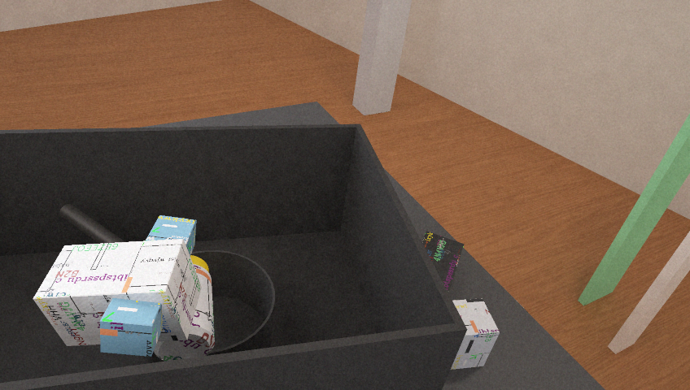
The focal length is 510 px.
how far away is the box at 119,277 from the camera in this shot
Tell me briefly. It's roughly 481 millimeters from the lens.
Identify whichever of pixel 80,217 and pixel 255,254 lies farther from the camera. Tell me briefly. pixel 255,254
camera to pixel 637,322 longer than camera to pixel 261,121? Answer yes or no. Yes.
Pixel 603,244 is how far from the camera? Tell me briefly. Close to 2362 millimeters.
How far into the scene is pixel 260,345, counting from the camera? Tell me briefly. Approximately 638 millimeters.
